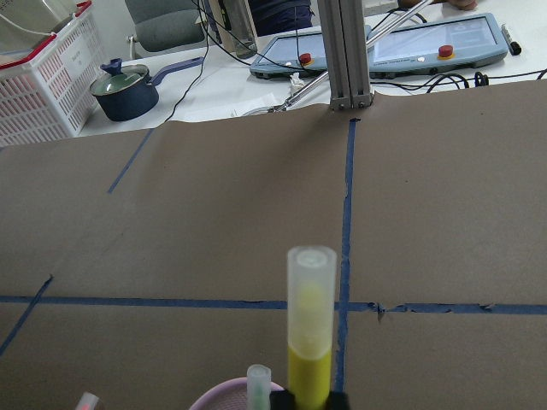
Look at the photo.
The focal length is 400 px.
From the camera, how far is the yellowish pen at (309, 342)? [cm]
Answer:
14.4
For the log: distance between the basket at (38, 95) and the yellowish pen at (309, 342)? [cm]
Answer:
105.9
the pot at (126, 93) vs the spot at (297, 155), which is further away
Answer:
pot at (126, 93)
camera to the basket at (38, 95) distance pls
[cm]
Answer:
96.5
